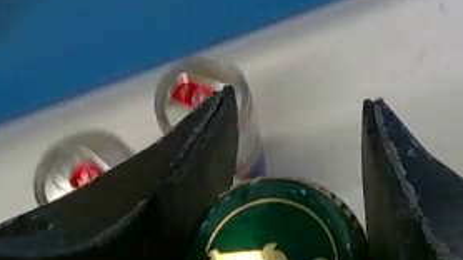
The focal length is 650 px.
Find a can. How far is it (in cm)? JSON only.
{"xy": [84, 155], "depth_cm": 33.0}
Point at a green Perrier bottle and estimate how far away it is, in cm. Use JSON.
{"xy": [280, 254], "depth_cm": 9.5}
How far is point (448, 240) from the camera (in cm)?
7.1
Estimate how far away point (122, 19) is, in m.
0.517
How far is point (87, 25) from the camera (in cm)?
51.3
